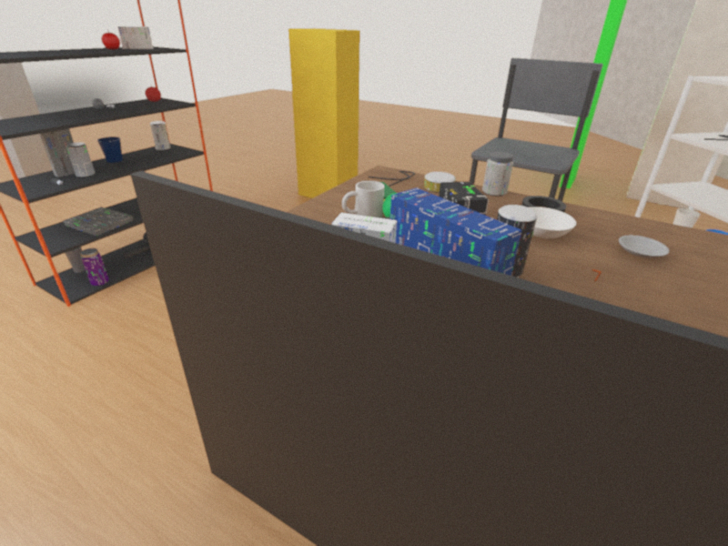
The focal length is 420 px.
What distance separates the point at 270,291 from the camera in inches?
24.55

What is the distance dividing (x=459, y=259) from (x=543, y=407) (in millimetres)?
243

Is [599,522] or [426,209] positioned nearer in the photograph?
[599,522]

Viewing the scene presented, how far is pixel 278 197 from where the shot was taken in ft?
8.965

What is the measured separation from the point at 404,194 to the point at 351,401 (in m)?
0.345

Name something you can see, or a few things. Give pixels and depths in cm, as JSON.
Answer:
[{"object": "mug", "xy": [367, 199], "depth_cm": 95.8}, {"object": "bowl", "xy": [551, 222], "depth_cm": 97.8}, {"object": "can", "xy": [435, 180], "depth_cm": 114.6}]

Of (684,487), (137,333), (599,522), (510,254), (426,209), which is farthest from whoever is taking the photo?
(137,333)

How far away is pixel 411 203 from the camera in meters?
0.675

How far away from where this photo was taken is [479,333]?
0.464 metres

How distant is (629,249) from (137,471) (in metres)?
1.272

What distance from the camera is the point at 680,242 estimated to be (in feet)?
3.060

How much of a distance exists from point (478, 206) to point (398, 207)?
30.6cm

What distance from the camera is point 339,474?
0.754 metres

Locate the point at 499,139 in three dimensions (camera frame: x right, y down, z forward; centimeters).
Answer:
(72.6, -71.6, 227.4)

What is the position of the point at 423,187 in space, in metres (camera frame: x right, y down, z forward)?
(0.169, -0.244, 1.200)

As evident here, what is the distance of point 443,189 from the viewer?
100.0 cm

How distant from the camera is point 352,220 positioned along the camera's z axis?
1.949 feet

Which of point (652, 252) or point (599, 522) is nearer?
point (599, 522)
